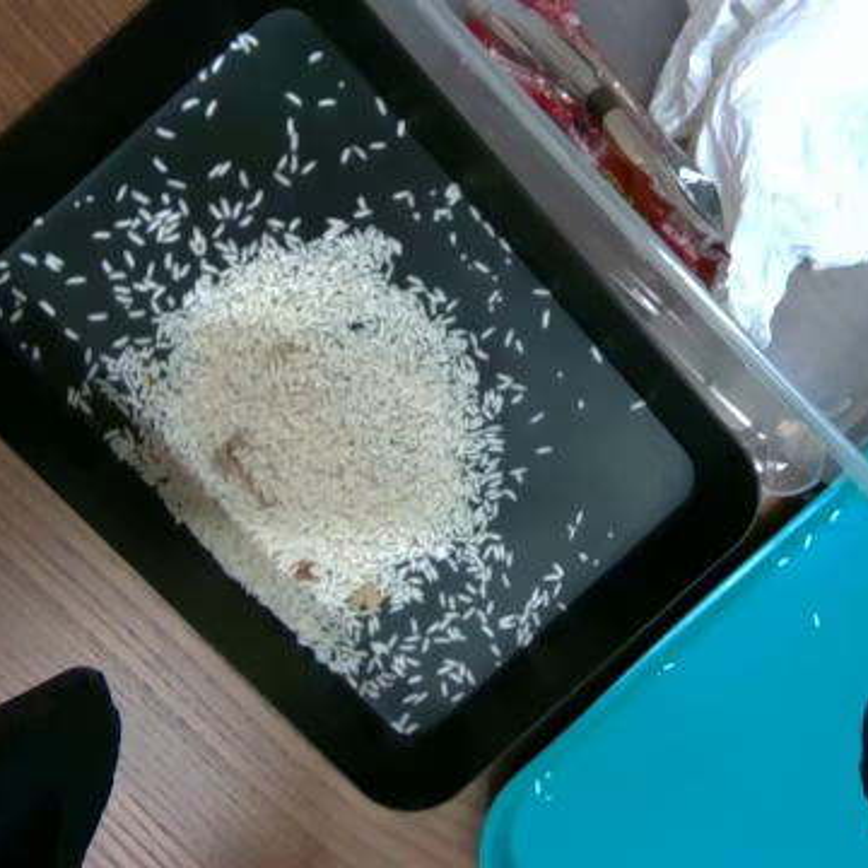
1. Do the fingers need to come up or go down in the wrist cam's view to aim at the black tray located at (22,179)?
up
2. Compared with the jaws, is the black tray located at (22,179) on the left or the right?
left
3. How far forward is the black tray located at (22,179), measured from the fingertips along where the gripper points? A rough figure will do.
21 cm
